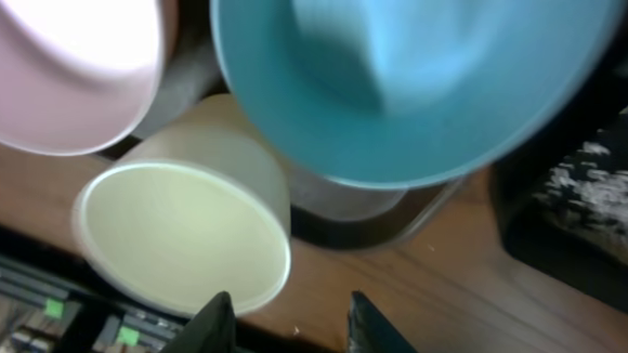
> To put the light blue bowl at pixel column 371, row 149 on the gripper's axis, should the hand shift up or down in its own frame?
Up.
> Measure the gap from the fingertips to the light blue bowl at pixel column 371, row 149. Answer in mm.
~93mm.
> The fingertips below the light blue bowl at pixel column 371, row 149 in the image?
Yes.
